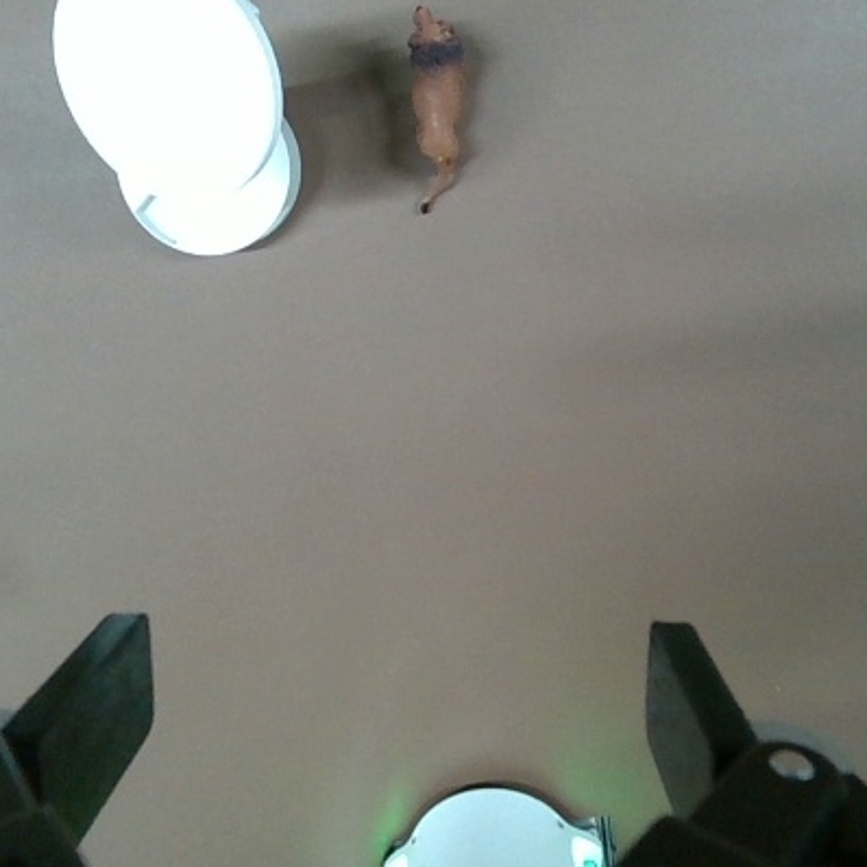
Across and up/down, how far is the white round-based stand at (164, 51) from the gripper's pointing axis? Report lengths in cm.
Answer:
In the gripper frame, pointing the fingers straight at the white round-based stand at (164, 51) calls for a shift of 11.9 centimetres to the left and 17.8 centimetres up.
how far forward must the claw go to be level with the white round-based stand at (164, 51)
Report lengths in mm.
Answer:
The approach-axis offset between the TCP and the white round-based stand at (164, 51) is 227 millimetres.
